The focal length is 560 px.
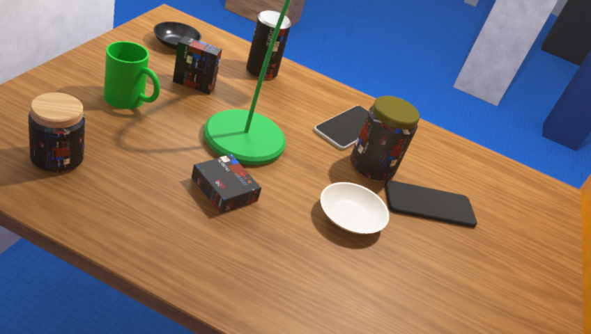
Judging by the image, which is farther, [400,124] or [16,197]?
[400,124]

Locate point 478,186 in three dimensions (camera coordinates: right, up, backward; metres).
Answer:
(0.338, -0.035, -1.041)

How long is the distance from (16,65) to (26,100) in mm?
287

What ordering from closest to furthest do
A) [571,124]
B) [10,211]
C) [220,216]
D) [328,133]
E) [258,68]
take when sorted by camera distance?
1. [10,211]
2. [220,216]
3. [328,133]
4. [258,68]
5. [571,124]

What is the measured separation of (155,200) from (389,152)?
0.383 meters

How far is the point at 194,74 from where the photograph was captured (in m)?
1.026

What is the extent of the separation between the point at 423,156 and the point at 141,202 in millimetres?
541

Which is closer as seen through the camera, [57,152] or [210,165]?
[57,152]

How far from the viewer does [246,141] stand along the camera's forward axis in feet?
3.068

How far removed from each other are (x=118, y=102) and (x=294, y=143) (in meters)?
0.306

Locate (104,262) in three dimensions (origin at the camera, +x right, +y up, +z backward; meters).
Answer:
(-0.238, -0.119, -0.702)

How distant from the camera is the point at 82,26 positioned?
1276 mm

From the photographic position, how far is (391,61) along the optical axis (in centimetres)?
275.9

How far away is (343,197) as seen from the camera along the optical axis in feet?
2.973

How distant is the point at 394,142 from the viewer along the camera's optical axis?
0.918 metres

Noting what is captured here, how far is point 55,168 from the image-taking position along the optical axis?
78.5 cm

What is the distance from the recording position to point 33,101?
2.478ft
